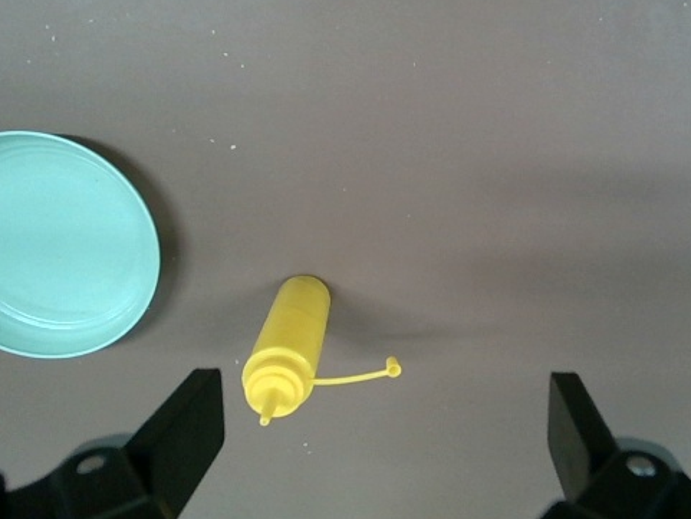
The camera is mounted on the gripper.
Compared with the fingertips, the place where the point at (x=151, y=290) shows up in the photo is higher.
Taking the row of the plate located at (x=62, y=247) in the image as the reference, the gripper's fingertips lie below it.
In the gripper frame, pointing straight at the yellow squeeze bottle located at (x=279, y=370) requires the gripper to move down.
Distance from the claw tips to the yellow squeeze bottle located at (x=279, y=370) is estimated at 0.225m.
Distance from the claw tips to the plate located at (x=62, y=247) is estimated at 0.444m.
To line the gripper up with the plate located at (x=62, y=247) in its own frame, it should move 0.307m left and 0.035m down.
